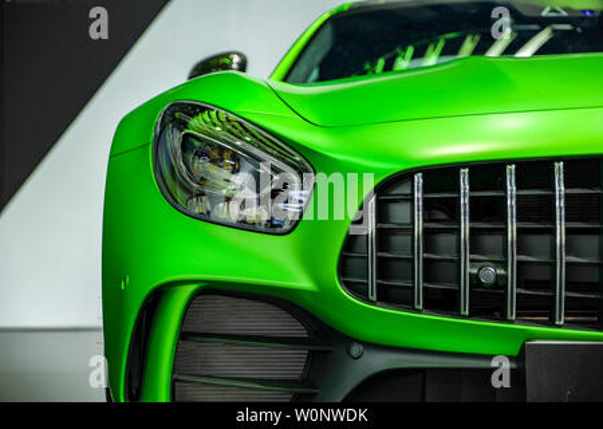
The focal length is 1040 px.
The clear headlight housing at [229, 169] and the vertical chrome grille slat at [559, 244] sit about 0.56 m from each other.
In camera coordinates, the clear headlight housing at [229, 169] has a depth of 1.76 m.
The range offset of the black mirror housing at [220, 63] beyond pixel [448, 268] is 0.86 m.
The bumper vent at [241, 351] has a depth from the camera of 1.76 m.
